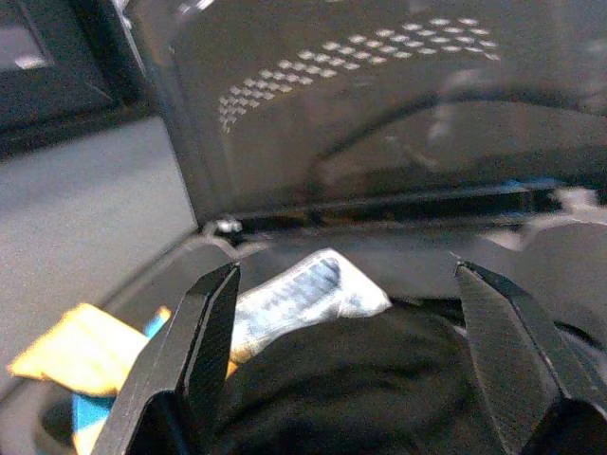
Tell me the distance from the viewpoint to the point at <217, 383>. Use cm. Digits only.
8.6
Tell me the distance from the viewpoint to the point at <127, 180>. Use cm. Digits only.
56.0
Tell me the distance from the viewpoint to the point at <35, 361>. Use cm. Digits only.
27.5
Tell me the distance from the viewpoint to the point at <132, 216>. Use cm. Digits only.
56.6
